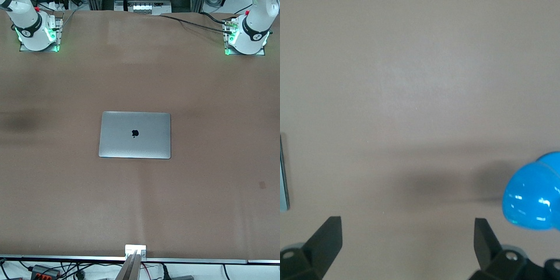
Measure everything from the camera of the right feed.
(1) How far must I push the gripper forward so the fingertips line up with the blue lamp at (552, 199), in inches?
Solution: roughly 6.2 in
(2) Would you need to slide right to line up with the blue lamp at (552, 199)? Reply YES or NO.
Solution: YES
